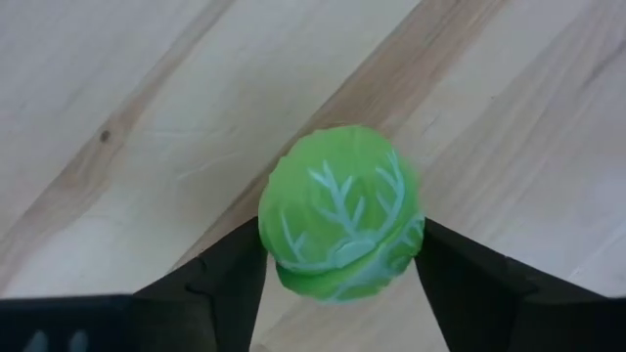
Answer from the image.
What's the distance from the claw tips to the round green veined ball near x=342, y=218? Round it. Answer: 3 cm
